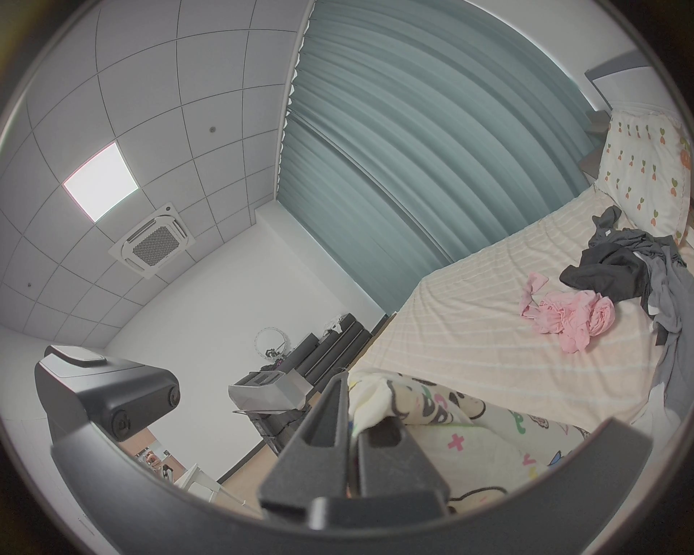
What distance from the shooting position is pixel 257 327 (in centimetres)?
274.1

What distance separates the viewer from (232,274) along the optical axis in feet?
9.431

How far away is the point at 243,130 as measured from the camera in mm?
1601

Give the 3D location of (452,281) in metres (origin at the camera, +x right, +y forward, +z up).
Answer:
(0.771, 1.240, -0.027)

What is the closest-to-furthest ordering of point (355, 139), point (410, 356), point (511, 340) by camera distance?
point (511, 340) < point (410, 356) < point (355, 139)

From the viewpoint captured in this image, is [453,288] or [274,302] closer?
[453,288]

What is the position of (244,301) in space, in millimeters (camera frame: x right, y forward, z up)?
(-1652, 2803, -389)

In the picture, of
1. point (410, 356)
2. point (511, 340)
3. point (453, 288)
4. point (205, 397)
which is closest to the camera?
point (511, 340)

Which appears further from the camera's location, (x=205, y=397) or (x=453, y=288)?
(x=205, y=397)

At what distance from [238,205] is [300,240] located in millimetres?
1163

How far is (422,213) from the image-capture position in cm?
159.5

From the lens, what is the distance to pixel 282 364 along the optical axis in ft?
7.491

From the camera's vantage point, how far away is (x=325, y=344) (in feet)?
8.591

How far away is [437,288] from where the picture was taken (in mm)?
1373

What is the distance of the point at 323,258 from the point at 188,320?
2.508m

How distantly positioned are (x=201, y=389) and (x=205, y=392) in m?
0.077

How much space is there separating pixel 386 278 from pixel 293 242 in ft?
5.463

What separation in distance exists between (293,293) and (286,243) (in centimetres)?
84.3

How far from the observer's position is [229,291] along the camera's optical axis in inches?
109.70

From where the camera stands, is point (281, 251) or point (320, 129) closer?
point (320, 129)

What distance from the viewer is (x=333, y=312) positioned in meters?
3.099

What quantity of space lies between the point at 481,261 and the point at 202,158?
2768mm

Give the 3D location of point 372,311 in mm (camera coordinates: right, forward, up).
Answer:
(453, 3072, -561)
